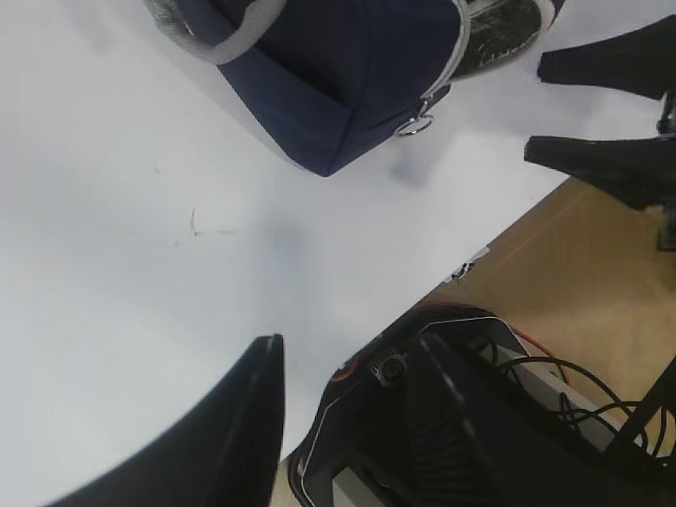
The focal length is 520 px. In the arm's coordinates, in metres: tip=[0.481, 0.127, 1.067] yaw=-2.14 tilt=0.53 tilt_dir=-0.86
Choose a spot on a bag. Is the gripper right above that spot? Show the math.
Bag: pixel (336, 76)
Spot straight below the gripper: (280, 328)
Error right in the picture ≈ 0.018 m
Error up in the picture ≈ 0.135 m
Picture right, in the arm's axes = (cos(yaw), sin(yaw)) = (cos(-2.14), sin(-2.14)) = (-0.539, -0.842)
Picture up, in the arm's axes = (-sin(yaw), cos(yaw)) = (0.842, -0.539)
Move = error right × picture right + error up × picture up = 0.018 × (-0.539, -0.842) + 0.135 × (0.842, -0.539) = (0.104, -0.088) m
Target = tip + move = (0.481, 0.127) + (0.104, -0.088) = (0.585, 0.039) m
Length of the move = √(0.104² + (-0.088)²) = 0.136 m
Lined up (within 0.02 m)? 0.136 ≥ 0.02, so no
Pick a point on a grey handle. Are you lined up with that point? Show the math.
Grey handle: pixel (257, 20)
Spot straight below the gripper: (280, 328)
Error right in the picture ≈ -0.023 m
Error up in the picture ≈ 0.151 m
Picture right, in the arm's axes = (cos(yaw), sin(yaw)) = (cos(-2.14), sin(-2.14)) = (-0.539, -0.842)
Picture up, in the arm's axes = (-sin(yaw), cos(yaw)) = (0.842, -0.539)
Move = error right × picture right + error up × picture up = -0.023 × (-0.539, -0.842) + 0.151 × (0.842, -0.539) = (0.140, -0.062) m
Target = tip + move = (0.481, 0.127) + (0.140, -0.062) = (0.621, 0.065) m
Length of the move = √(0.140² + (-0.062)²) = 0.153 m
Lined up (within 0.02 m)? 0.153 ≥ 0.02, so no
